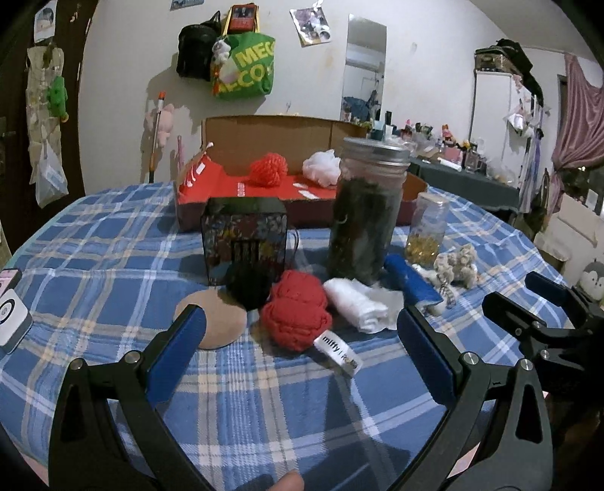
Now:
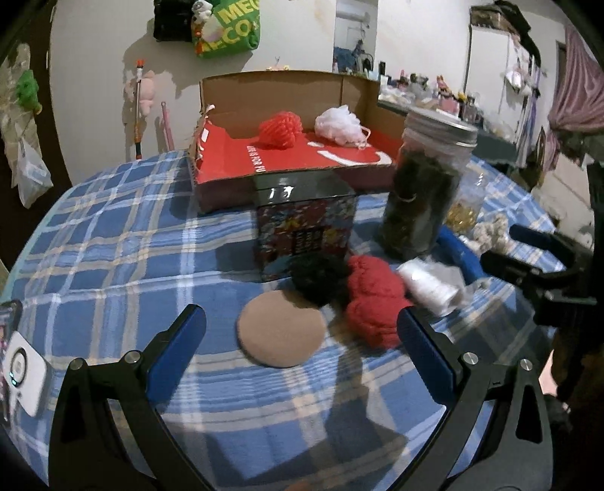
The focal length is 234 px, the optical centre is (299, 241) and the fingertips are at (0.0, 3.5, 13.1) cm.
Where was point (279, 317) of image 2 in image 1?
[208, 309]
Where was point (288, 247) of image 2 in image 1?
[228, 255]
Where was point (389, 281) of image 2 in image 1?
[304, 289]
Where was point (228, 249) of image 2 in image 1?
[192, 259]
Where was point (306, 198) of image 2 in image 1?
[242, 212]
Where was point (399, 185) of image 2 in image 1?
[338, 210]
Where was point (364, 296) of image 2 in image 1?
[278, 298]
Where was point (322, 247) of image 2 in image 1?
[259, 259]
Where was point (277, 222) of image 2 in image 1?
[216, 230]
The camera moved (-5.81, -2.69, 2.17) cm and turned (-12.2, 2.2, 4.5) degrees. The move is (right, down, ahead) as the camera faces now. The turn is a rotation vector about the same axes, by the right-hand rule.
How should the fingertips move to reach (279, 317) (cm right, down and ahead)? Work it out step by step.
In image 1: (208, 309)
Lens distortion: too large to triangulate
Estimated depth ≈ 14.0 cm
Right of the camera ≈ -1.3 cm
Down from the camera ≈ 4.8 cm
Offset = (right, down, depth) - fingertips = (-1.3, 4.8, 14.0) - (0.0, 3.5, 13.1) = (-1.3, 1.3, 0.9) cm
Is that point where the fingertips would close? maybe
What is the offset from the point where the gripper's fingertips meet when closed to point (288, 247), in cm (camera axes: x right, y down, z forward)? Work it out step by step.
In image 1: (228, 255)
Lens distortion: small
Without the rotation = (228, 255) rotated by (12.2, -2.2, -4.5) degrees = (217, 211)
Shift in x = 217 - 288 = -71 px
Pixels from centre = 217 - 299 = -82 px
Depth = (focal length · move right - pixels from centre · move ahead) / shift = (234 · (-5.81) - (-82) · 2.17) / (-71) = (-1359.54 - (-177.94)) / (-71) = -1181.6 / (-71) = 16.6 cm
Right of the camera = (x - centre x) · depth / focal length = (288 - 299) · 16.6 / 234 = -0.8 cm
Down from the camera = (y - centre y) · depth / focal length = (247 - 241) · 16.6 / 234 = 0.4 cm
Offset = (right, down, depth) - fingertips = (-0.8, 0.4, 16.6) - (0.0, 3.5, 13.1) = (-0.8, -3.1, 3.5) cm
Is that point where the fingertips would close? no
